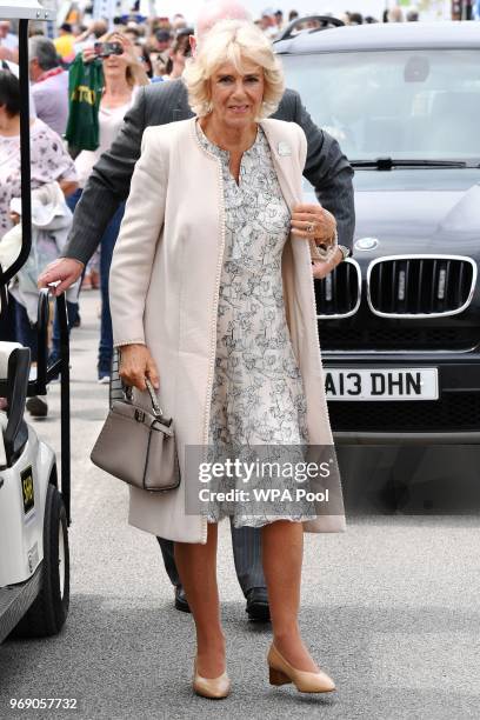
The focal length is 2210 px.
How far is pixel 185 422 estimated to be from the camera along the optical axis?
243 inches

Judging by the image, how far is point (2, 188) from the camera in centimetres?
1263

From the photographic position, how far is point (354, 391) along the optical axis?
8.98 meters

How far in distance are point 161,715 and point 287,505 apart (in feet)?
2.28

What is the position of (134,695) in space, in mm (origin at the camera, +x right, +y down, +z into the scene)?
(-302, 962, 6340)

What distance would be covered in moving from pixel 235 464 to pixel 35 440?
813 mm

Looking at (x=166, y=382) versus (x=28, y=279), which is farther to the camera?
(x=28, y=279)

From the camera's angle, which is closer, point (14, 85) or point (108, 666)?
point (108, 666)

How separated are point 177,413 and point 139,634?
1195mm

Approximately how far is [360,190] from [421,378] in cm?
135

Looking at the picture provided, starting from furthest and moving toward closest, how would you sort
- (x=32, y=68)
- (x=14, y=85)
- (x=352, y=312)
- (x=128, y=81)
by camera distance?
(x=32, y=68)
(x=128, y=81)
(x=14, y=85)
(x=352, y=312)

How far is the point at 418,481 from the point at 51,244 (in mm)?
3895

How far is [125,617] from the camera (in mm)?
7403

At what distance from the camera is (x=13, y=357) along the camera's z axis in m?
6.37

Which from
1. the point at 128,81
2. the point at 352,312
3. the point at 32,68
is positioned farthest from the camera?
the point at 32,68

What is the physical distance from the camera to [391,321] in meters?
8.97

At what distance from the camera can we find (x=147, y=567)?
821cm

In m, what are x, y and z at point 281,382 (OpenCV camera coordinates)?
(0.12, 0.07, 6.31)

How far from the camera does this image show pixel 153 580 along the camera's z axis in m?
7.98

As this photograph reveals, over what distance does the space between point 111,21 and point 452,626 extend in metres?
21.4

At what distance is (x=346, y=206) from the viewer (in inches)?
293

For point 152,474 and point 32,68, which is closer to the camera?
point 152,474

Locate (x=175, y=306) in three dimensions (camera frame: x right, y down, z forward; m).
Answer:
(-0.18, -0.15, 6.19)
